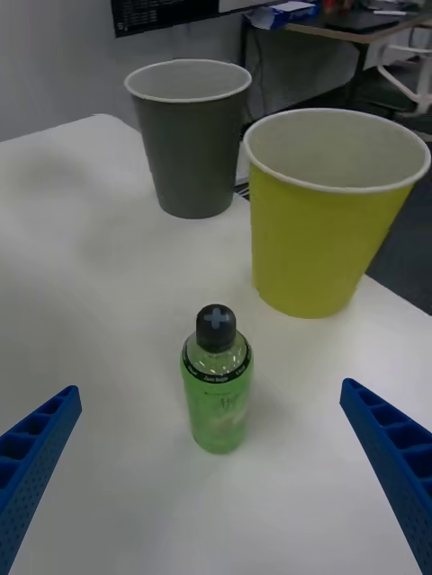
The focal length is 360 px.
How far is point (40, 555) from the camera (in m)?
0.323
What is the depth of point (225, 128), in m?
0.564
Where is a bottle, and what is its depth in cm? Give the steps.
Location: (217, 396)
Edges: (183, 379), (251, 379)
Size in the image = 251 − 183 = 68 px
Actual size ≈ 5.7 cm
Distance from the camera = focal length × actual size ÷ size in the image = 360 × 5.7 ÷ 68 = 30.2 cm
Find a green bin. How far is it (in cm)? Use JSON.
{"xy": [329, 214], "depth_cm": 36.3}
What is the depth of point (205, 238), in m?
0.651
